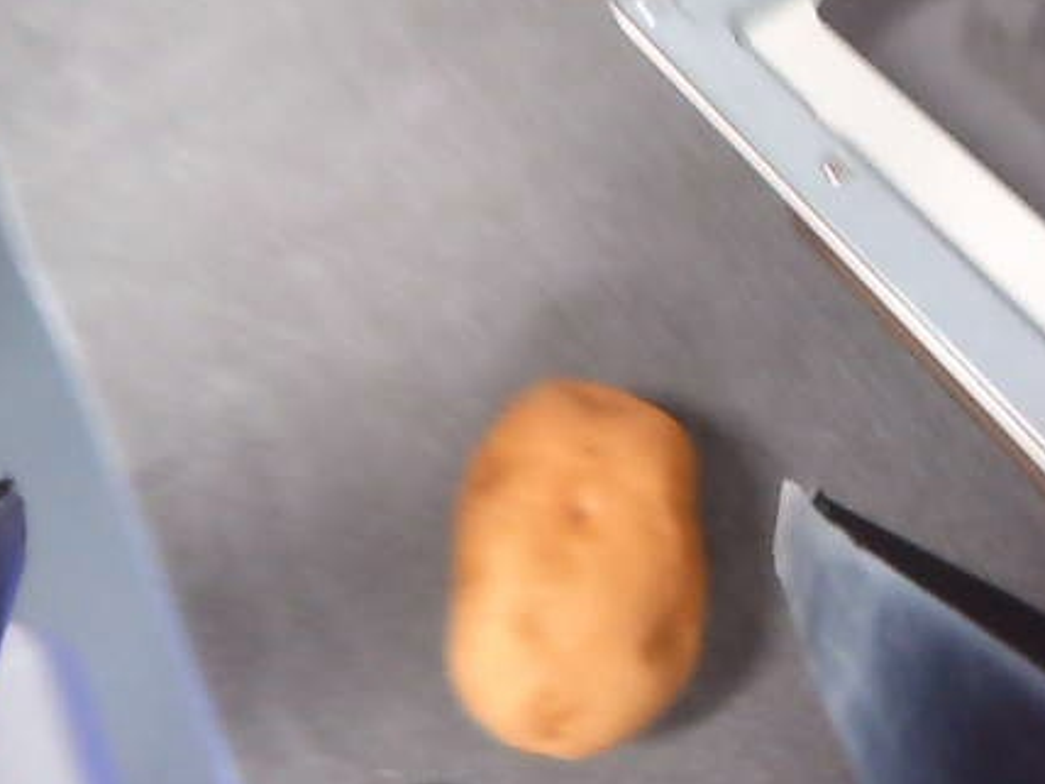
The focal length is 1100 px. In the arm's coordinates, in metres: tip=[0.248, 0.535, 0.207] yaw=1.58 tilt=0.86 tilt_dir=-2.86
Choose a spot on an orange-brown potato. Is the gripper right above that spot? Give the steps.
Orange-brown potato: pixel (579, 562)
Where the gripper would land: (590, 663)
Offset right in the image: about -0.001 m
Offset up in the image: about 0.022 m
Image right, in the arm's axes = (cos(yaw), sin(yaw)) = (cos(1.58), sin(1.58)) = (-0.009, 1.000)
Image up, in the arm's axes = (-sin(yaw), cos(yaw)) = (-1.000, -0.009)
Move = offset right * image right + offset up * image up = -0.001 * (-0.009, 1.000) + 0.022 * (-1.000, -0.009) = (-0.022, -0.001) m
New position = tip + move = (0.248, 0.535) + (-0.022, -0.001) = (0.226, 0.534) m
Length of the move = sqrt((-0.022)^2 + (-0.001)^2) = 0.022 m
Lined up (within 0.02 m)? 0.022 >= 0.02, so no
